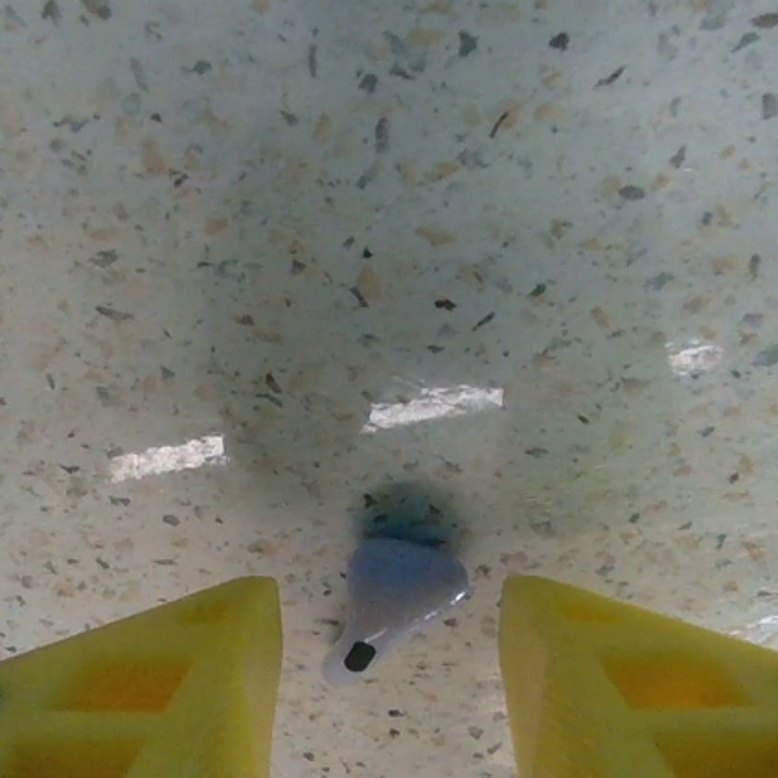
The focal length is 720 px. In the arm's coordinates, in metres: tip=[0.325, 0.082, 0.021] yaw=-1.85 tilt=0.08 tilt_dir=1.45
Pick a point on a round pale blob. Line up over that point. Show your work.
Round pale blob: at (401, 583)
Where the gripper would land: (388, 611)
Error right in the picture ≈ 0.002 m
Error up in the picture ≈ 0.004 m
Picture right, in the arm's axes = (cos(yaw), sin(yaw)) = (cos(-1.85), sin(-1.85)) = (-0.276, -0.961)
Picture up, in the arm's axes = (-sin(yaw), cos(yaw)) = (0.961, -0.276)
Move = error right × picture right + error up × picture up = 0.002 × (-0.276, -0.961) + 0.004 × (0.961, -0.276) = (0.003, -0.003) m
Target = tip + move = (0.325, 0.082) + (0.003, -0.003) = (0.328, 0.079) m
Distance to move = √(0.003² + (-0.003)²) = 0.004 m
Already lined up (within 0.02 m)? 0.004 < 0.02, so yes
